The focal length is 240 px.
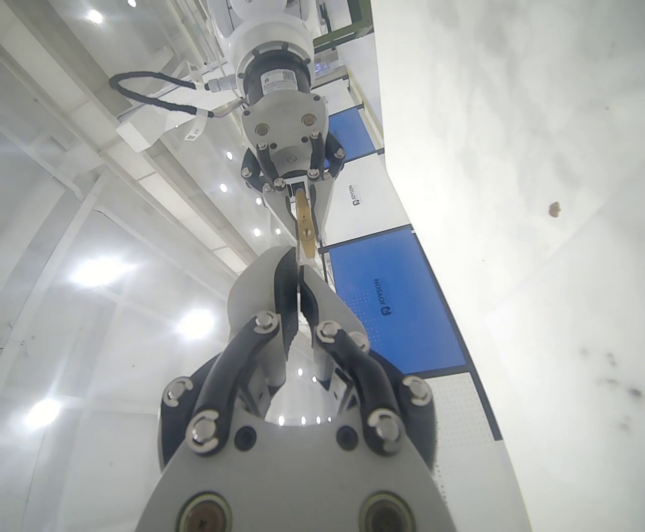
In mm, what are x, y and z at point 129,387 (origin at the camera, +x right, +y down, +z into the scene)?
(-2796, 1890, 3691)

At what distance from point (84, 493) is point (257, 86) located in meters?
5.167

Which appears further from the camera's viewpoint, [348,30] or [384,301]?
[384,301]

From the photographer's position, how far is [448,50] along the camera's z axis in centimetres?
26.2

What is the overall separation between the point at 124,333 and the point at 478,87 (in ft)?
16.157

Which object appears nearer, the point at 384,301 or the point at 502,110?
the point at 502,110

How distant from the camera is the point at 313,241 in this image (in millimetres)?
186

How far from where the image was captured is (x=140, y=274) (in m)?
4.207

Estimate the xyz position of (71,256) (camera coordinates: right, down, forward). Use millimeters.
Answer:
(-3599, -186, 3510)

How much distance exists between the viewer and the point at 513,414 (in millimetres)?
310

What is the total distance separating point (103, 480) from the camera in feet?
10.143

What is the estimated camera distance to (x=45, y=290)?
3.216 m

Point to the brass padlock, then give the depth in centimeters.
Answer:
(305, 230), 18.4 centimeters

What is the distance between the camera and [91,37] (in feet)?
10.005

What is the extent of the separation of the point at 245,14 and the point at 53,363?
4.756m

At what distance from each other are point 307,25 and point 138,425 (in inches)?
201.41

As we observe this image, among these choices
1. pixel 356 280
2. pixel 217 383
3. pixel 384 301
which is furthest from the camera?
pixel 356 280

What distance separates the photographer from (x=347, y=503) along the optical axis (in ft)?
0.156
